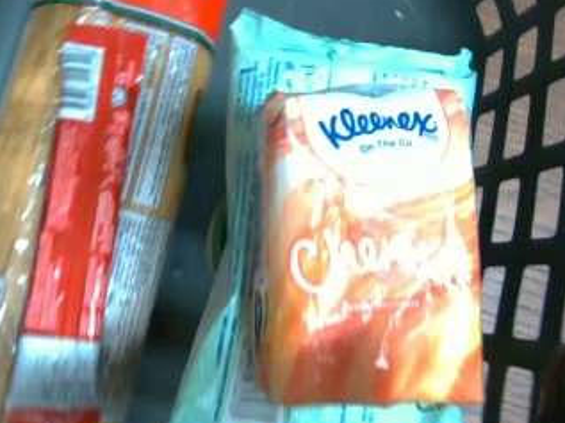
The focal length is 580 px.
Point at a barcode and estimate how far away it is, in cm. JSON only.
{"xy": [81, 58], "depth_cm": 23.4}
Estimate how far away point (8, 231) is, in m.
0.225
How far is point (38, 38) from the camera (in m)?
0.246
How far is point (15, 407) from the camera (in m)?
0.209
